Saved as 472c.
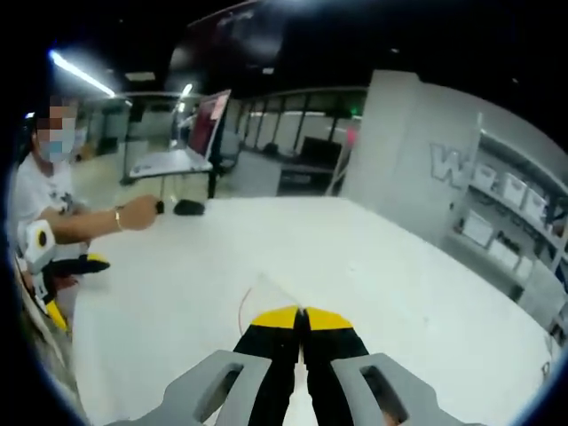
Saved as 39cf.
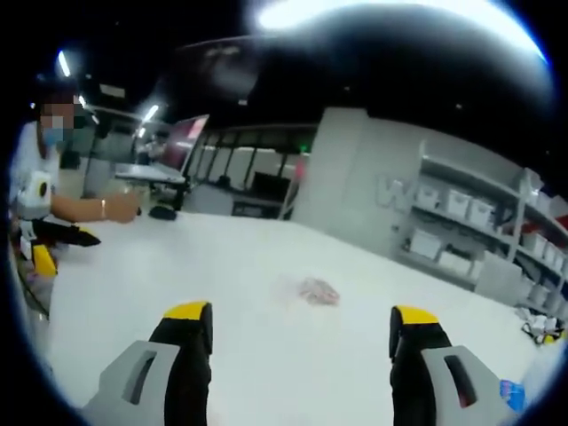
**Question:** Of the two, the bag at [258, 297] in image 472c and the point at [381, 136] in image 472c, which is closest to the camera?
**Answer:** The bag at [258, 297] in image 472c

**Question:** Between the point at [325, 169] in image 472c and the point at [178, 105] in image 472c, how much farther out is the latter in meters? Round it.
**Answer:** 0.5 m

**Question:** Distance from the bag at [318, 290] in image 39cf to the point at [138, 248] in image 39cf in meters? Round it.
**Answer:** 0.4 m

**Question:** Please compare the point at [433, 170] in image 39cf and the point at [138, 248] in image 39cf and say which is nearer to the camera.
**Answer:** The point at [138, 248] in image 39cf

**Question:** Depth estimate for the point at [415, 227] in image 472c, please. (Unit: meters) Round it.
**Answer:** 2.3 m

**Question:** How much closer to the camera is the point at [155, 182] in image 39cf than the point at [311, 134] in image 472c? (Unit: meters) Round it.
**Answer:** 3.1 m

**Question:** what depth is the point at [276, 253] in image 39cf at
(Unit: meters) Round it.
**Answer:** 0.6 m

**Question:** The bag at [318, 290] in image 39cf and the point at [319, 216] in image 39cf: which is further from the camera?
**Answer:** The point at [319, 216] in image 39cf

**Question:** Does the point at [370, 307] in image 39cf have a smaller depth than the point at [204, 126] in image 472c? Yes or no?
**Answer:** Yes

